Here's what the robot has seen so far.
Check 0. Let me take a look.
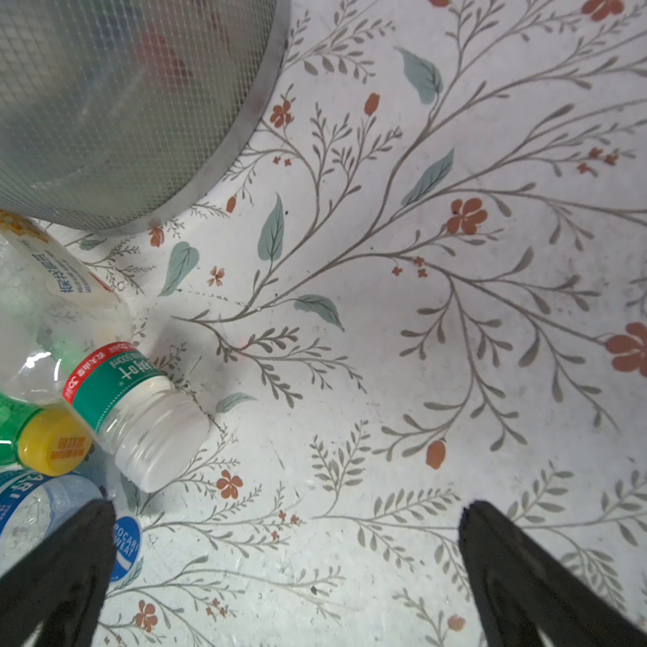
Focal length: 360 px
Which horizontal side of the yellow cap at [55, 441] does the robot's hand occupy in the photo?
Right
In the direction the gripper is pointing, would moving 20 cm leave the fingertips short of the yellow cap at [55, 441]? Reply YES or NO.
NO
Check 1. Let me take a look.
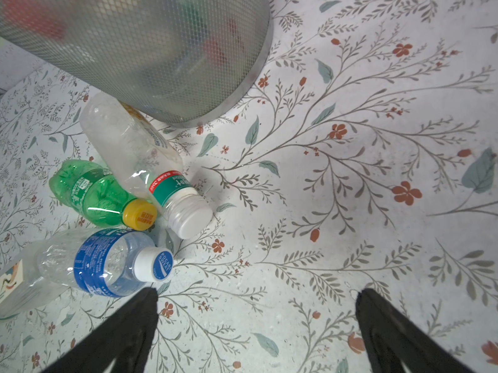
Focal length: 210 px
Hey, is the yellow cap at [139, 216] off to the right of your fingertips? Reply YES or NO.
NO
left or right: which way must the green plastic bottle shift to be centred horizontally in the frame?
Right
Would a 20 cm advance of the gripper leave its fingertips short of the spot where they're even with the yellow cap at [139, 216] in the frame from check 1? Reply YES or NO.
NO
